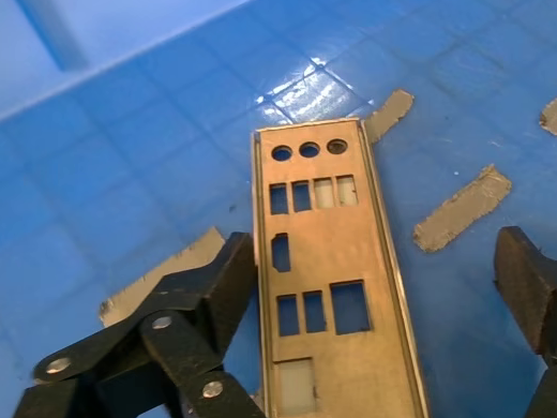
What is the distance between the camera and point (364,273)? Report lengths in mm.
approx. 168 millimeters
Along the viewing direction, how far away is the punched metal plate? Report lengths in mm.
approx. 169 millimeters
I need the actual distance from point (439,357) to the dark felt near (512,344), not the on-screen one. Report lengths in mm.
dark felt not visible
